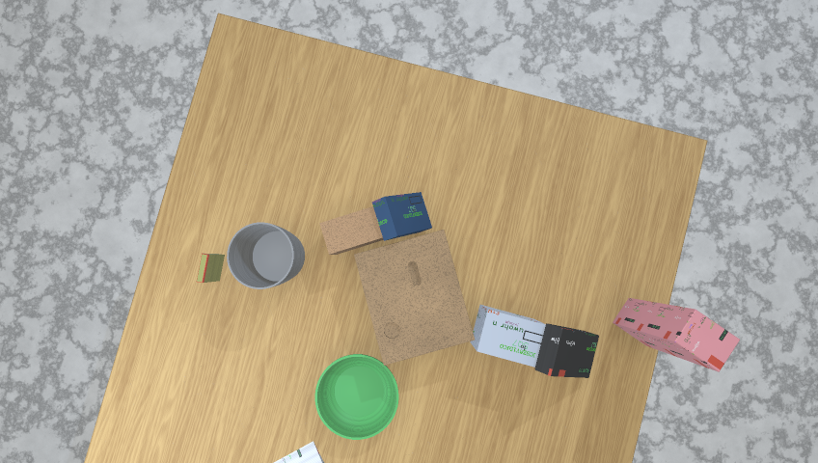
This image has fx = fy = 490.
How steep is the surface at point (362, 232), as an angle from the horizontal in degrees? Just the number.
0

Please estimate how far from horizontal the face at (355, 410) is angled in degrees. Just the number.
1

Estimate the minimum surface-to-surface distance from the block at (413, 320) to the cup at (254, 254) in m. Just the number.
0.070

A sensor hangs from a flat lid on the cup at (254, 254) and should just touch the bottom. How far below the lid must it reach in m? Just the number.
0.078

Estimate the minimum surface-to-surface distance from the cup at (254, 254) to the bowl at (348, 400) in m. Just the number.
0.121

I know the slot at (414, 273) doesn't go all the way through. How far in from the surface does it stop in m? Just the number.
0.007

